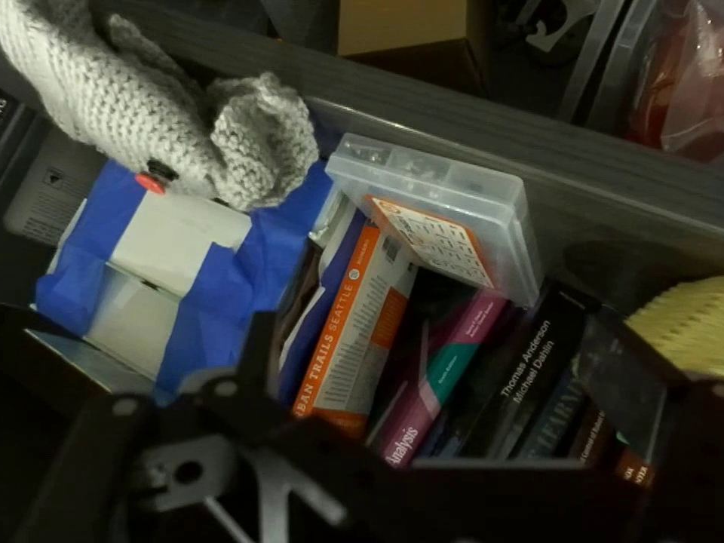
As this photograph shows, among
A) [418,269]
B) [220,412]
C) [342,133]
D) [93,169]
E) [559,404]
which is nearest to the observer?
[220,412]

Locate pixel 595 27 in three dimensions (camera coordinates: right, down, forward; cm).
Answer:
(14.5, -15.3, 35.5)

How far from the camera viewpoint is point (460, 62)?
0.435 m

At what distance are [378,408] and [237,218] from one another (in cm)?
20.0

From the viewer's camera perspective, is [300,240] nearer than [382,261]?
Yes

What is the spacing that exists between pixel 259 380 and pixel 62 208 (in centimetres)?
58.2

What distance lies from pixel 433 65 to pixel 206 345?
0.277m

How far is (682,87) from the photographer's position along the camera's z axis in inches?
13.95

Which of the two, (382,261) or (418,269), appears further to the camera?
(418,269)

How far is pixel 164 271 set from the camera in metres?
0.371

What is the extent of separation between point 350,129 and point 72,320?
0.258 m

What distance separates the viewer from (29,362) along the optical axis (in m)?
0.658

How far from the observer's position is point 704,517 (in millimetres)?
77

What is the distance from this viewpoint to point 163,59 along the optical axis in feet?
0.964

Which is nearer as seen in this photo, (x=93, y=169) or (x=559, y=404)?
(x=559, y=404)

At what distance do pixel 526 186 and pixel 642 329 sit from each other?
3.13 inches

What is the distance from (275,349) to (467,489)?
60 millimetres

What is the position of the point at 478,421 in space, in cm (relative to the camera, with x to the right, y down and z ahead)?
(7.8, 10.1, 37.6)

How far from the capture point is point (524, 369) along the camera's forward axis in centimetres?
38.2

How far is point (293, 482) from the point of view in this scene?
8.7cm

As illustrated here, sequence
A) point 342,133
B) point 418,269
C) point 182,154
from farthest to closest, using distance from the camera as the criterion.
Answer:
point 418,269 → point 342,133 → point 182,154

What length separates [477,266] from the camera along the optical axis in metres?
0.342

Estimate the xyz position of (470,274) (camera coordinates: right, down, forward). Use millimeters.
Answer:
(72, 2, 371)
